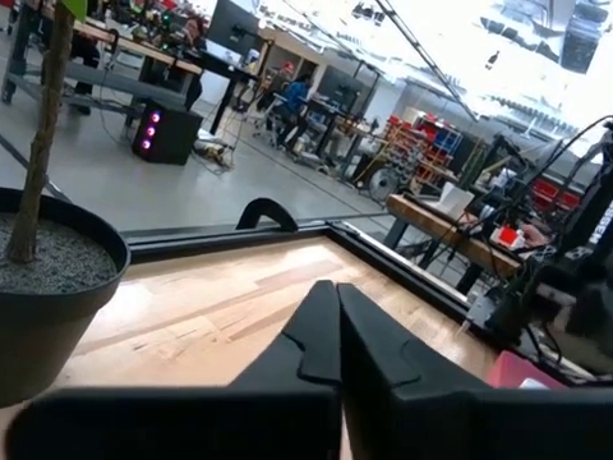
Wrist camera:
The depth of the spot at (55, 22) is 0.2 meters.
From the lens, the spot at (538, 105) is about 4.6 meters away.
Taking depth into account, the spot at (342, 201) and the spot at (379, 73) are 1.6 meters apart.
The distance from the camera to the spot at (379, 73) comes out to 5.2 meters.
From the viewpoint of this photo, the spot at (441, 155) is 4.9 meters away.
Of the two, the spot at (547, 281) and the spot at (391, 373), the one nearest the camera is the spot at (391, 373).
The camera is separated from the spot at (342, 201) by 5.2 meters.
